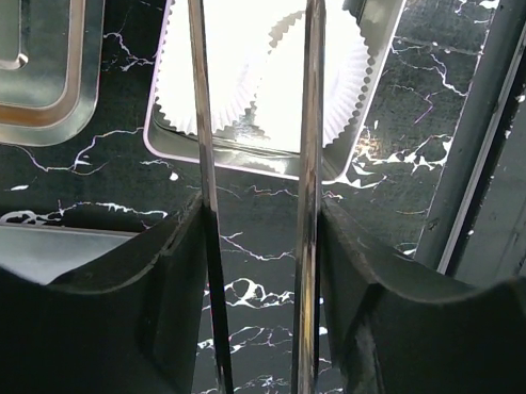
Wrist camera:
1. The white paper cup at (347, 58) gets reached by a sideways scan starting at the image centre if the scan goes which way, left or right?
right
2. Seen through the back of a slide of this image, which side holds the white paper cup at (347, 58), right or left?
left
